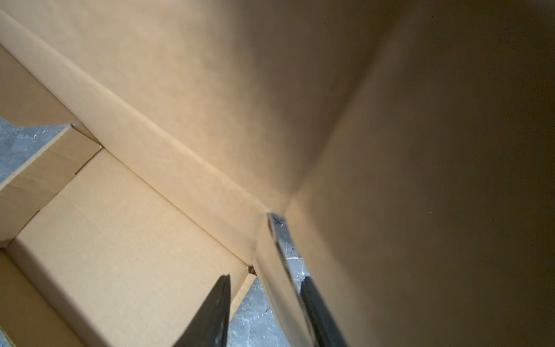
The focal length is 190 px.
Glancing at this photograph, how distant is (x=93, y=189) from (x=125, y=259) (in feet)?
0.324

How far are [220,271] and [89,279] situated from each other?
0.153 metres

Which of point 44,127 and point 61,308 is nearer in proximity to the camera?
point 61,308

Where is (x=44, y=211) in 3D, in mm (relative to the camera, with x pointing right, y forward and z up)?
(-281, 246, -44)

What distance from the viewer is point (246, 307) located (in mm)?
222

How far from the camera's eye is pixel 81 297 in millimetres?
222

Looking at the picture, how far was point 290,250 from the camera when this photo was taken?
0.800 feet

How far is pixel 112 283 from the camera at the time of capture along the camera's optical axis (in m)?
0.225

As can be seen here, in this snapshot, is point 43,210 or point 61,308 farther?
point 43,210

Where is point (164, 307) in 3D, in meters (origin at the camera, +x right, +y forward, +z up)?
(-0.113, 0.218, -0.140)

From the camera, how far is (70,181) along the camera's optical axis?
0.838ft

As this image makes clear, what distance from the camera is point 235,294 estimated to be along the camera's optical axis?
0.226m

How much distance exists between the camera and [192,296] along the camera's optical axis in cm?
22.2

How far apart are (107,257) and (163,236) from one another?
6.7 cm

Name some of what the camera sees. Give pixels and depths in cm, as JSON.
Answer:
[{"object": "tray", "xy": [126, 234], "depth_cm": 23.0}]

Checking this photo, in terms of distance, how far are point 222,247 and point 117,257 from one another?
121 millimetres

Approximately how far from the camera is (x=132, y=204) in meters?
0.241

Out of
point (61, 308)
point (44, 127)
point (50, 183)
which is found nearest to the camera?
point (61, 308)
